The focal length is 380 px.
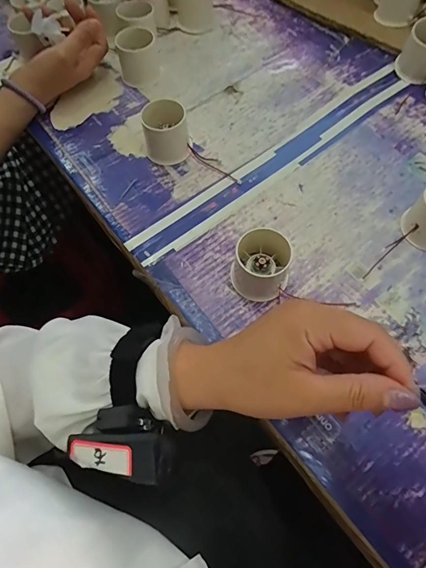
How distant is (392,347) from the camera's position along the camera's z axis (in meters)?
0.208

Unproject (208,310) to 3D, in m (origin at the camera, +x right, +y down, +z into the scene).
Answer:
(-0.004, 0.026, 0.369)

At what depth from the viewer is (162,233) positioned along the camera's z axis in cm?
40.6

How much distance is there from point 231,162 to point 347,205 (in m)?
0.143

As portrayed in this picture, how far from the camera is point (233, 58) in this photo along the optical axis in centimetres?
53.5

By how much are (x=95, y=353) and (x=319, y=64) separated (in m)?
0.482

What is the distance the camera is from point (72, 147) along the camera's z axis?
467 millimetres

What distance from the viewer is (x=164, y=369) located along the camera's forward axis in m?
0.241

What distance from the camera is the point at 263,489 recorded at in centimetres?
32.8

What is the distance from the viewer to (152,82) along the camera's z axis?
517 mm

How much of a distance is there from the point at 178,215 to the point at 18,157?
1.161ft

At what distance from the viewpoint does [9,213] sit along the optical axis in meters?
0.598

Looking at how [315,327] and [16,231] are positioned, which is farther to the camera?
[16,231]

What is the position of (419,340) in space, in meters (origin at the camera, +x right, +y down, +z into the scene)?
(0.190, 0.052, 0.346)

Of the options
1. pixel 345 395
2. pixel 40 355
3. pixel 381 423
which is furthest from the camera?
pixel 381 423

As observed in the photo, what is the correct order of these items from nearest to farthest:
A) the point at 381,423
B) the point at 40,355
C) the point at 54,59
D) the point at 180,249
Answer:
the point at 40,355, the point at 381,423, the point at 180,249, the point at 54,59

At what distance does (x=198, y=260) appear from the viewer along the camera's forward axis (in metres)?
0.393

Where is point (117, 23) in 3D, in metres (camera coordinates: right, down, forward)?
(-0.128, -0.349, 0.504)

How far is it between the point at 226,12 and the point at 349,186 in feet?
1.216

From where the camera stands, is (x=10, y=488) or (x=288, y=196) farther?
(x=288, y=196)

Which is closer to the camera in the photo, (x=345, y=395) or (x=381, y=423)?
(x=345, y=395)

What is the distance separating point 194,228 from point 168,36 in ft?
1.133

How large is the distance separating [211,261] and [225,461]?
190 mm
